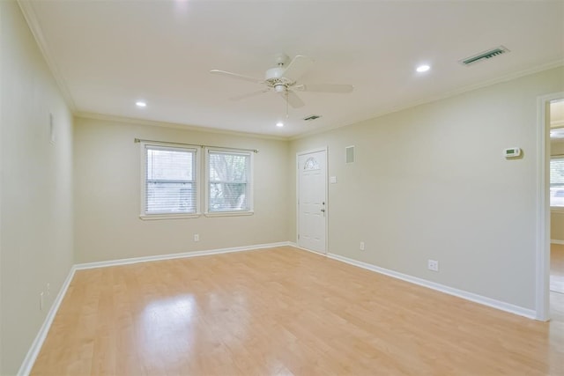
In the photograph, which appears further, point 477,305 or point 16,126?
point 477,305

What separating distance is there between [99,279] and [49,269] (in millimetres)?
1398

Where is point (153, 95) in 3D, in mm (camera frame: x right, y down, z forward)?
(-1707, -1232, 3740)

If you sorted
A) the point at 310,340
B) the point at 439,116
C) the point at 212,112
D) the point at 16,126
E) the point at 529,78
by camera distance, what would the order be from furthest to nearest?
the point at 212,112, the point at 439,116, the point at 529,78, the point at 310,340, the point at 16,126

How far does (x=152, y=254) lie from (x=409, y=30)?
508 cm

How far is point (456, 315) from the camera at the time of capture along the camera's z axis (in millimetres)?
2910

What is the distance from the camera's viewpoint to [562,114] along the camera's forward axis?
15.5 feet

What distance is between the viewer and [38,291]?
2342 mm

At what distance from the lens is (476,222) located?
3330 millimetres

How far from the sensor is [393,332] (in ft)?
8.39

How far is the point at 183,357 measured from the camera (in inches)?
85.4

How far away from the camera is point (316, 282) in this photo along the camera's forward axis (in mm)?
3975

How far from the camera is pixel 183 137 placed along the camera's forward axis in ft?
17.9

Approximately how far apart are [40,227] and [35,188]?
39 cm

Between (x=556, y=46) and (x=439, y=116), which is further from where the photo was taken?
(x=439, y=116)

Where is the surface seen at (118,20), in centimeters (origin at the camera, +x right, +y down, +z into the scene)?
(-123, -126, 212)

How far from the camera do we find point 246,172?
20.5 ft

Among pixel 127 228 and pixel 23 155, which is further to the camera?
pixel 127 228

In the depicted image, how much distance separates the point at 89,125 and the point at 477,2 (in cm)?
531

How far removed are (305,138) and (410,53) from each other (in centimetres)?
369

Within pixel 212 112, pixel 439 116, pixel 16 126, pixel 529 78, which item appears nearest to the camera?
pixel 16 126

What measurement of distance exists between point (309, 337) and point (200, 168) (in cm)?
404

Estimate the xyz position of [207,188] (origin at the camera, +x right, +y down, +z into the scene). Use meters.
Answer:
(-1.51, 0.00, 5.70)
